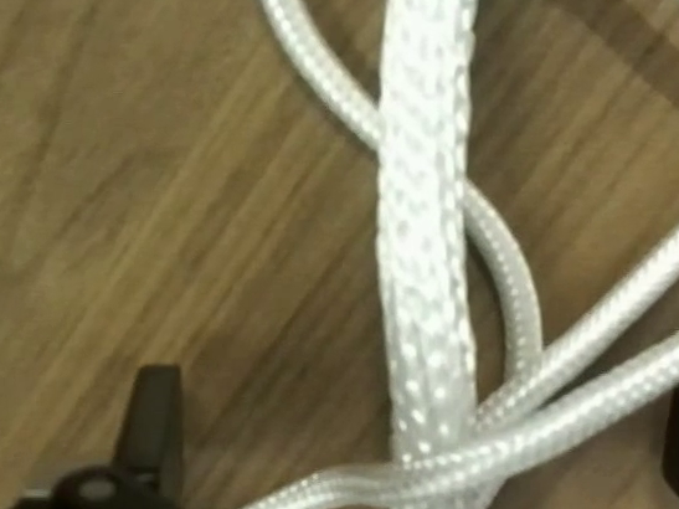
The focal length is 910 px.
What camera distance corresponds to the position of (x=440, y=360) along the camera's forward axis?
146 millimetres

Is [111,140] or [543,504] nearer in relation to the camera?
[111,140]

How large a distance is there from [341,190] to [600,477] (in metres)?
0.07

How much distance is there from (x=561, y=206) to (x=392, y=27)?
4.5 cm

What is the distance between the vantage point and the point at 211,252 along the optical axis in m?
0.16

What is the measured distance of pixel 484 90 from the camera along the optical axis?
159 millimetres

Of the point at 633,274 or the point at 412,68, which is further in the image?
the point at 633,274

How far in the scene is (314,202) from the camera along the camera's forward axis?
16.0 centimetres

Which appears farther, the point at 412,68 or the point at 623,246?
the point at 623,246

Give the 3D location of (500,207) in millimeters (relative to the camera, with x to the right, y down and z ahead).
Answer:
(28, -8, 164)

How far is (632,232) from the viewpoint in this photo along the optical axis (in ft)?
0.55

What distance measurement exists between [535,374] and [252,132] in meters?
0.07

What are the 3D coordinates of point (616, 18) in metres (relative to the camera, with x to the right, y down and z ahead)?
(0.046, -0.040, 0.159)

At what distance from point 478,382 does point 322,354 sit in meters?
0.03

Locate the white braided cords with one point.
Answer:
(425, 193)

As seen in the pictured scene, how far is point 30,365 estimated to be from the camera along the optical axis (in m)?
0.16

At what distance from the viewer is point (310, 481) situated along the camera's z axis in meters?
0.17

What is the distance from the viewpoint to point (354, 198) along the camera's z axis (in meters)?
0.16
